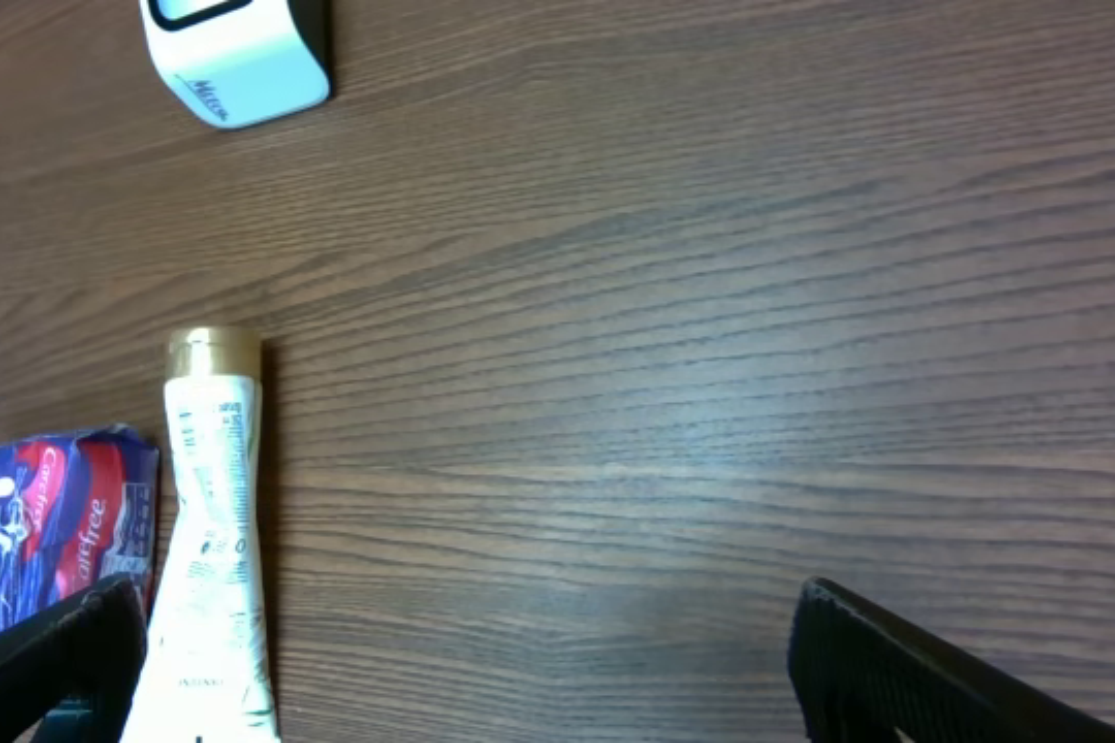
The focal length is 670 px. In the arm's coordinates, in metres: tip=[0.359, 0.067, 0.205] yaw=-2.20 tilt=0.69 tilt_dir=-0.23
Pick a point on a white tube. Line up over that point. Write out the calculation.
White tube: at (205, 684)
Going straight down, the gripper lands at: (616, 541)
Gap right in the image ≈ -0.187 m
Gap up in the image ≈ -0.067 m
Image right, in the arm's axes = (cos(yaw), sin(yaw)) = (cos(-2.20), sin(-2.20)) = (-0.589, -0.808)
Image up, in the arm's axes = (-sin(yaw), cos(yaw)) = (0.808, -0.589)
Move = gap right · image right + gap up · image up = -0.187 · (-0.589, -0.808) + (-0.067) · (0.808, -0.589) = (0.056, 0.191) m
New position = tip + move = (0.359, 0.067) + (0.056, 0.191) = (0.415, 0.258) m
Length of the move = √(0.056² + 0.191²) = 0.199 m
Lined up already (within 0.02 m)? 0.199 ≥ 0.02, so no
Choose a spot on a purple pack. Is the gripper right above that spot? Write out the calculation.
Purple pack: at (40, 502)
Going straight down, the gripper lands at: (616, 541)
Gap right in the image ≈ -0.273 m
Gap up in the image ≈ 0.017 m
Image right, in the arm's axes = (cos(yaw), sin(yaw)) = (cos(-2.20), sin(-2.20)) = (-0.589, -0.808)
Image up, in the arm's axes = (-sin(yaw), cos(yaw)) = (0.808, -0.589)
Move = gap right · image right + gap up · image up = -0.273 · (-0.589, -0.808) + 0.017 · (0.808, -0.589) = (0.175, 0.211) m
New position = tip + move = (0.359, 0.067) + (0.175, 0.211) = (0.534, 0.278) m
Length of the move = √(0.175² + 0.211²) = 0.274 m
Lined up (within 0.02 m)? 0.274 ≥ 0.02, so no
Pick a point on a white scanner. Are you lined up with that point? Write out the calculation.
White scanner: at (236, 50)
Going straight down, the gripper lands at: (616, 541)
Gap right in the image ≈ -0.182 m
Gap up in the image ≈ 0.251 m
Image right, in the arm's axes = (cos(yaw), sin(yaw)) = (cos(-2.20), sin(-2.20)) = (-0.589, -0.808)
Image up, in the arm's axes = (-sin(yaw), cos(yaw)) = (0.808, -0.589)
Move = gap right · image right + gap up · image up = -0.182 · (-0.589, -0.808) + 0.251 · (0.808, -0.589) = (0.310, -0.001) m
New position = tip + move = (0.359, 0.067) + (0.310, -0.001) = (0.669, 0.066) m
Length of the move = √(0.310² + (-0.001)²) = 0.310 m
Lined up (within 0.02 m)? 0.310 ≥ 0.02, so no
